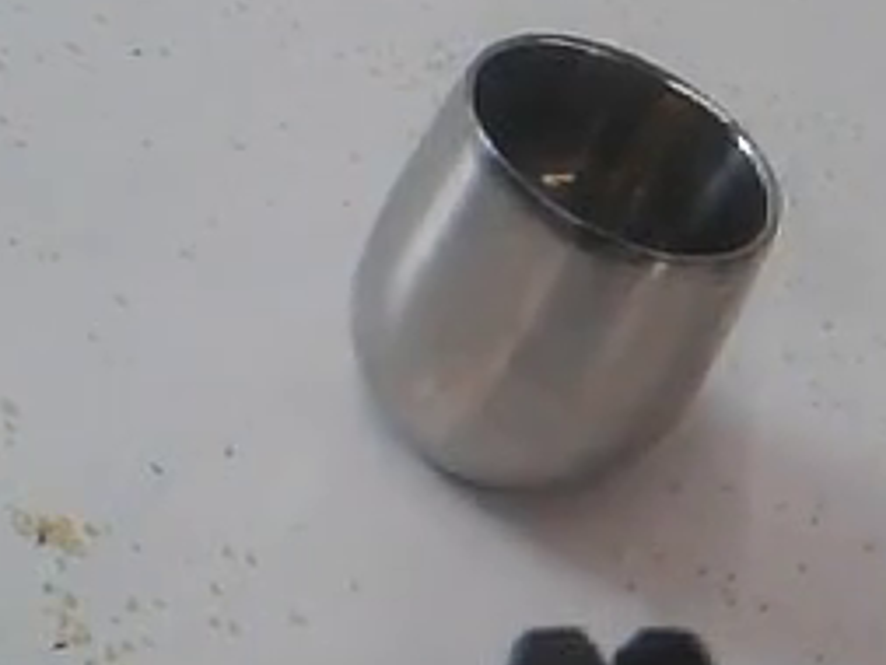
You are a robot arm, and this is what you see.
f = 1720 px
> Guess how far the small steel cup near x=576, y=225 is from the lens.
Close to 30.7 cm.
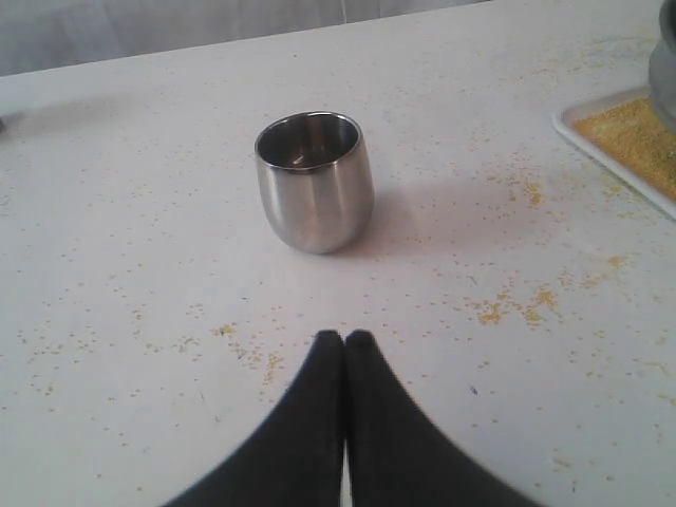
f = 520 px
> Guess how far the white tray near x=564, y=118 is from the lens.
Close to 43.8 cm.
